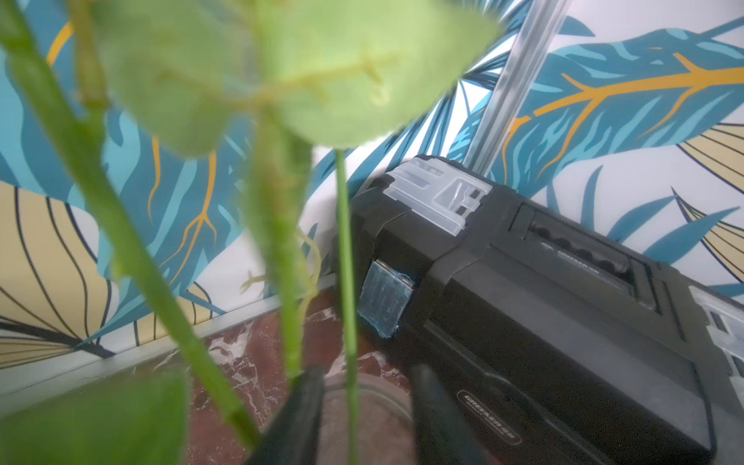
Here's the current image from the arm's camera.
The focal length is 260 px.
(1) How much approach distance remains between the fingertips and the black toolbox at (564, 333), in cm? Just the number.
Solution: 7.5
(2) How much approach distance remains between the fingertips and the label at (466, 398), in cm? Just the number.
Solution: 9.8
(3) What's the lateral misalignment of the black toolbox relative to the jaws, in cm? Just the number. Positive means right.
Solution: +14.2
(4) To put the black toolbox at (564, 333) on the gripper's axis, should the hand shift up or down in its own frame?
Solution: down
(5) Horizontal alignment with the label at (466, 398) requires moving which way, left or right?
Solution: right
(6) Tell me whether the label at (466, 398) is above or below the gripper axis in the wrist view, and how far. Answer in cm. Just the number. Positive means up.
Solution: -16.5
